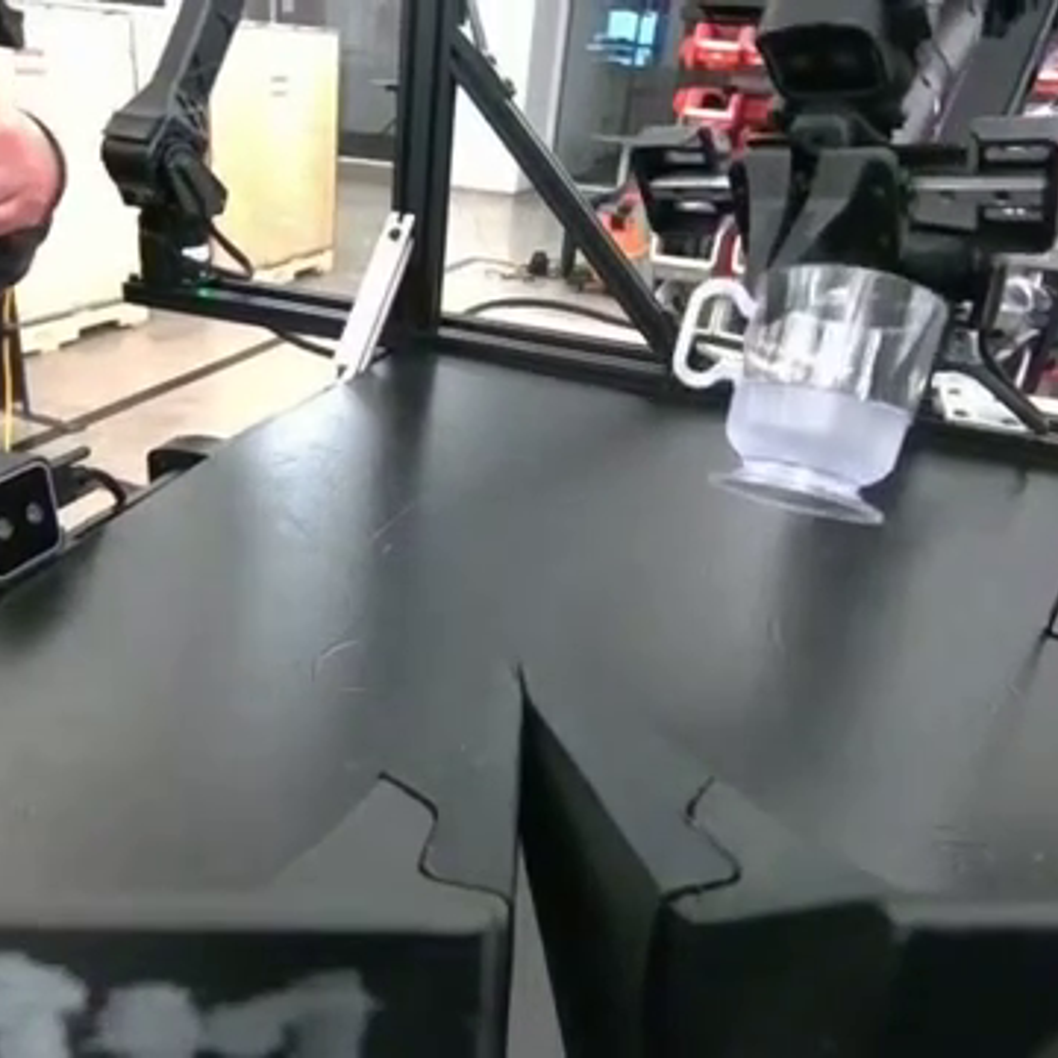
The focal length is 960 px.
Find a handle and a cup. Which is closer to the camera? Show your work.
Handle: pixel (697, 383), depth ~ 65.2 cm
Cup: pixel (841, 342), depth ~ 35.5 cm
Compare the depths: 35.5 < 65.2
Answer: cup
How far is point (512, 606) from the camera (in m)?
0.418
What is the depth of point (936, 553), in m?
0.489
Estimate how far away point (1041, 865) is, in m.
0.302
